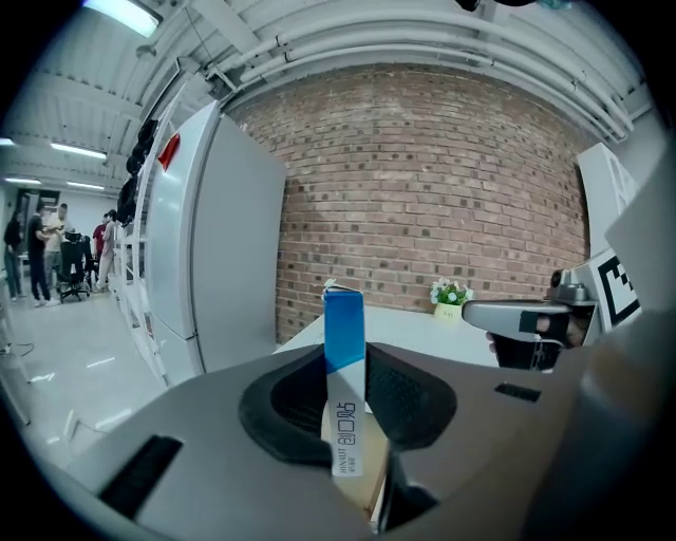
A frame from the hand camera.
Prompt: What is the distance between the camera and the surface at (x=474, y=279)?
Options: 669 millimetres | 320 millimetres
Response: 669 millimetres

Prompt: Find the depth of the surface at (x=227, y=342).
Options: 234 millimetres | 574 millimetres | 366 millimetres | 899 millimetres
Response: 574 millimetres

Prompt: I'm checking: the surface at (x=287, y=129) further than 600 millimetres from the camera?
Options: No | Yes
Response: Yes

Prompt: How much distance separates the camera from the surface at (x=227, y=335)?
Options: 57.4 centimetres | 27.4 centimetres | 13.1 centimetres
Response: 57.4 centimetres

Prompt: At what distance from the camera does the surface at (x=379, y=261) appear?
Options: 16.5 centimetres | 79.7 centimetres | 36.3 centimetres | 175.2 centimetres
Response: 79.7 centimetres

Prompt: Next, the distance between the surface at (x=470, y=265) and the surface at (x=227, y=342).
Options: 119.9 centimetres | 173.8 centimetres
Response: 119.9 centimetres

